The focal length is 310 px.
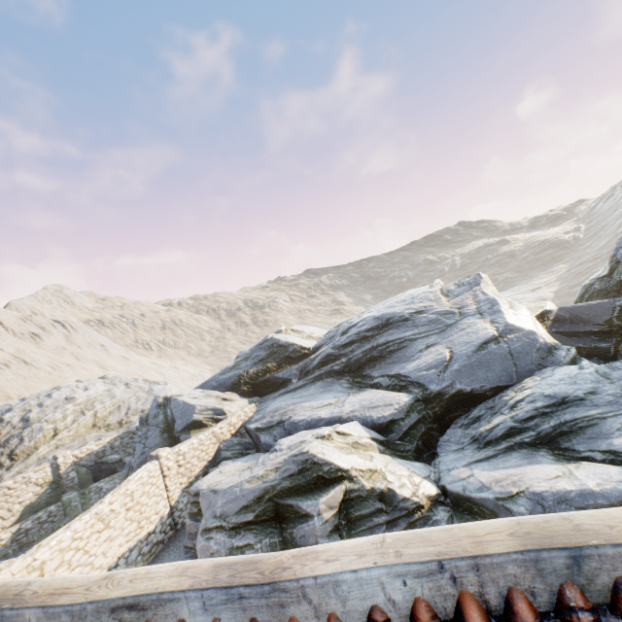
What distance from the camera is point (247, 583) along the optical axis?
146 centimetres

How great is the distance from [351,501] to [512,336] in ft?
29.3

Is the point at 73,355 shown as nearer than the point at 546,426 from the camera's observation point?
No

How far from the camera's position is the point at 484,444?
9.77m

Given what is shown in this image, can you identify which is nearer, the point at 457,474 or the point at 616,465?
the point at 616,465

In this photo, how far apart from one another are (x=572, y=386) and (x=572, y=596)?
35.9ft

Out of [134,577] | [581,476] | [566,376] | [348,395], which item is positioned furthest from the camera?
[348,395]

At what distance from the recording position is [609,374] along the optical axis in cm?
938

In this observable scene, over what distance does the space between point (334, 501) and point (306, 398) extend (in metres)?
7.68

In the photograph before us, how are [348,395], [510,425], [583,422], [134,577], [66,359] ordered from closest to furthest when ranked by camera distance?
[134,577] → [583,422] → [510,425] → [348,395] → [66,359]

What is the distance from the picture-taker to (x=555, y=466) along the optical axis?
770 cm

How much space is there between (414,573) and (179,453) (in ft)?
48.7

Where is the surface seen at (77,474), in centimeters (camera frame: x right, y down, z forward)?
(-1331, 932, 1770)

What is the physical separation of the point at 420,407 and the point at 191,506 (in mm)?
8947

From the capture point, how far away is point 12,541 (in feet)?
48.1

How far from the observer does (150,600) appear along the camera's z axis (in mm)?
1536

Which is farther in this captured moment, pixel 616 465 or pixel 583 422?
pixel 583 422

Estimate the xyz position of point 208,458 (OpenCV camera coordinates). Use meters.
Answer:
(-4.92, 7.07, 14.94)

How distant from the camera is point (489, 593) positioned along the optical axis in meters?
1.24

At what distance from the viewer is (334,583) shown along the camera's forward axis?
137cm

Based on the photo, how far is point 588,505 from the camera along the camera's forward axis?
638 cm

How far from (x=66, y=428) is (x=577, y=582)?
2915 cm

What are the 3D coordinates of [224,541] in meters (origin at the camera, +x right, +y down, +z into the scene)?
(-2.22, 5.95, 8.02)
